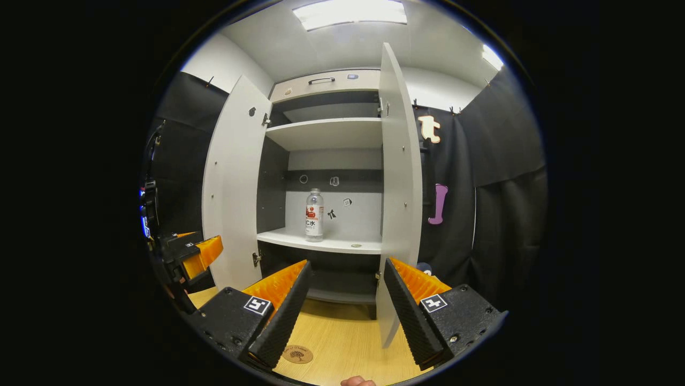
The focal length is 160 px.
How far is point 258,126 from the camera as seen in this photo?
0.463 meters

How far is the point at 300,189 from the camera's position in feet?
2.621

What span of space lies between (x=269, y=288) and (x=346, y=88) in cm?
67.6

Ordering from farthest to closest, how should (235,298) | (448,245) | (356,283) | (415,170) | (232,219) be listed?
(448,245)
(356,283)
(232,219)
(415,170)
(235,298)

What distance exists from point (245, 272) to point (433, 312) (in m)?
0.573

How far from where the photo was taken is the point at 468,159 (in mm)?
911

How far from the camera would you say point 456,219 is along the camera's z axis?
0.933 metres

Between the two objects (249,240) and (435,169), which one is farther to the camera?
(435,169)

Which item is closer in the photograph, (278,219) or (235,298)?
(235,298)

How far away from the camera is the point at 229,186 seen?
1.266 ft

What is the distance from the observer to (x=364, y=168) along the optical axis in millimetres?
747

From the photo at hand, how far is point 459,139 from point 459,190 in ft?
1.654

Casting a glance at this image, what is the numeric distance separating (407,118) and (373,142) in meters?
0.467

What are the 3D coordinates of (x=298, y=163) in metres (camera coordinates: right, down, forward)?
(-0.232, -0.248, 0.797)

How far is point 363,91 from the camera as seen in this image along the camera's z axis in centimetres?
45.4

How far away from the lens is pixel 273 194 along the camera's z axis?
0.663 meters

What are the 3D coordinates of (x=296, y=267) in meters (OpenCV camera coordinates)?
(-0.042, 0.064, 0.135)

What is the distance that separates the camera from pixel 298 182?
800mm

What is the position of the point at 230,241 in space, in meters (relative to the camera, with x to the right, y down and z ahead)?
(-0.339, 0.122, 0.387)

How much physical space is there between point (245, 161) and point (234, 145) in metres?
0.083

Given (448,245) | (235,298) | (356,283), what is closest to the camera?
(235,298)

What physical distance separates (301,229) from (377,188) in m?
0.427

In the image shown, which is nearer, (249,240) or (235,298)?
(235,298)
